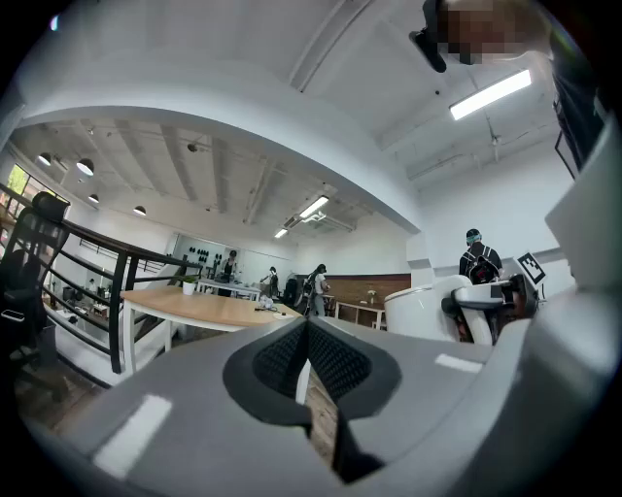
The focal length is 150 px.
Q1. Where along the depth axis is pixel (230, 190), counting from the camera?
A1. About 184.6 in from the camera.

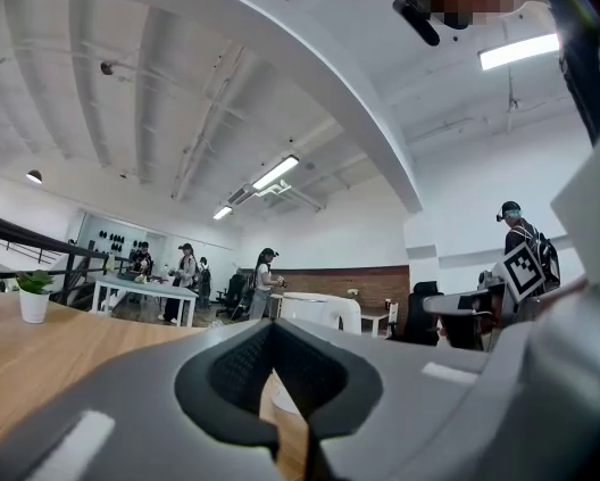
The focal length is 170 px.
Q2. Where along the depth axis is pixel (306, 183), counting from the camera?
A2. About 154.8 in from the camera.

